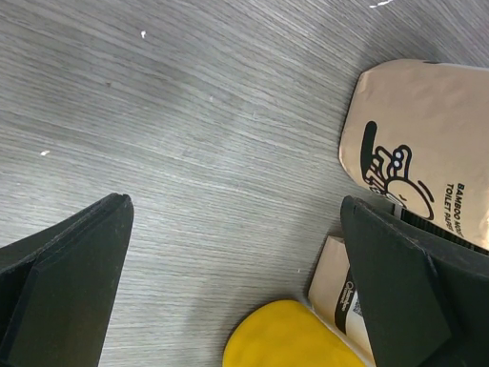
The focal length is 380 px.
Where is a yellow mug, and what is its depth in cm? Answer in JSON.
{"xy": [282, 345], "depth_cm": 24.7}
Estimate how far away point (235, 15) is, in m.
0.197
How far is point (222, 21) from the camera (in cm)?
19.4
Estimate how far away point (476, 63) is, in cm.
31.7
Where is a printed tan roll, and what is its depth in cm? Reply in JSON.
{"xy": [447, 140], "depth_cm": 19.7}
